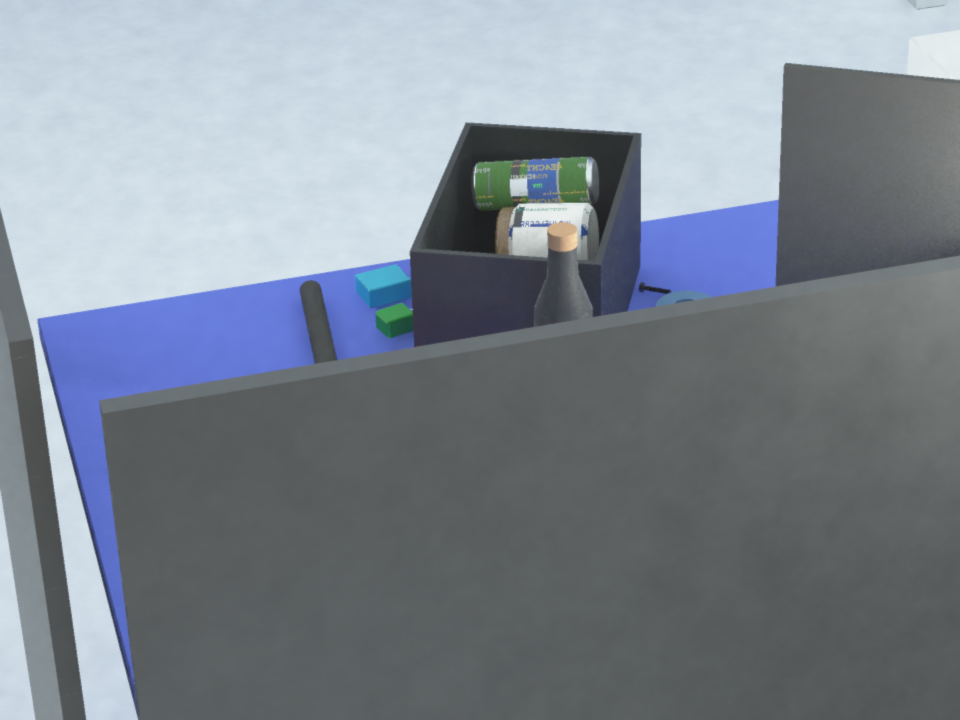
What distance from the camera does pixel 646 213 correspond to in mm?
4678

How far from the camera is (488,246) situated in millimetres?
3002

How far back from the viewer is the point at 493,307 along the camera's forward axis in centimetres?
269.7

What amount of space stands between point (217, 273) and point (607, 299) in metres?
1.916

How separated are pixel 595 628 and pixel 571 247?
1.577 feet

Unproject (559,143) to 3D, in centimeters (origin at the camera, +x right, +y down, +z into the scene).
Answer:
(8.9, -24.3, 291.4)

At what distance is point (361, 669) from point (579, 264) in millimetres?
610

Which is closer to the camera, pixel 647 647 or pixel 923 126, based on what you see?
pixel 647 647

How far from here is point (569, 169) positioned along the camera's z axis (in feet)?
9.240

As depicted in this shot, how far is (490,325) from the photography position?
2.710 metres

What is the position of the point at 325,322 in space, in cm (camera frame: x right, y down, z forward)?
(-17.0, -4.1, 285.0)

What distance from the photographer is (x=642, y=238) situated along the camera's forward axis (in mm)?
3039

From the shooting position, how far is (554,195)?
2822 mm

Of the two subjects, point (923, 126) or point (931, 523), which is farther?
point (923, 126)

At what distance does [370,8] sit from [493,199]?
2711 mm

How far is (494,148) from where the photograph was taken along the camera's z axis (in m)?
2.933
